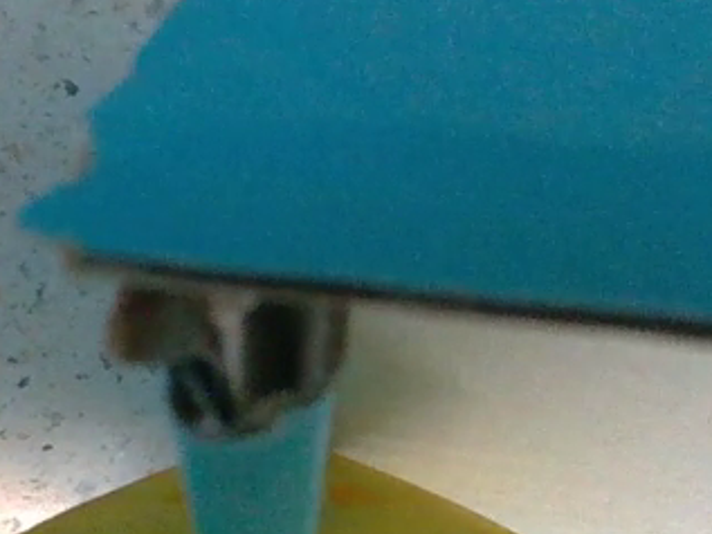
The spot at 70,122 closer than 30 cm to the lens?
yes

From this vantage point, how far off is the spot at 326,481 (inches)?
3.3 in

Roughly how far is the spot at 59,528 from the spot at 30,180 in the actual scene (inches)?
2.1 in

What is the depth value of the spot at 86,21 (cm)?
10.8 cm

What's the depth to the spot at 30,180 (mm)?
110 mm

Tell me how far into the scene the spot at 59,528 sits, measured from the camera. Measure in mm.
73 mm

